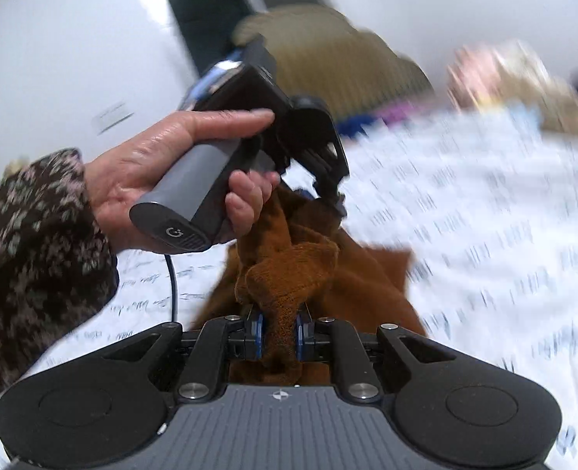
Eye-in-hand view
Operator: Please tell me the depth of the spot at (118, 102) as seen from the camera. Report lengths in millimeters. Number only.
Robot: 1057
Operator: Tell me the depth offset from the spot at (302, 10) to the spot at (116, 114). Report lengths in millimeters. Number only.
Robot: -252
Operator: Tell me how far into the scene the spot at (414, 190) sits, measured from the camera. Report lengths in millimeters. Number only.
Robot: 398
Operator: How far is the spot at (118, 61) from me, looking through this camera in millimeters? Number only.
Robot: 1007
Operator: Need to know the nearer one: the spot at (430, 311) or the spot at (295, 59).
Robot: spot at (430, 311)
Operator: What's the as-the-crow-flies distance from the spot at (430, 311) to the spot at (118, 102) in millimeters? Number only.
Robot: 1407
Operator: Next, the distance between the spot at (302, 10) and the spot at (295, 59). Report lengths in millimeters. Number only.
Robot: 372
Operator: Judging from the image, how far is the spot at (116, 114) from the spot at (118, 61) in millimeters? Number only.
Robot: 282
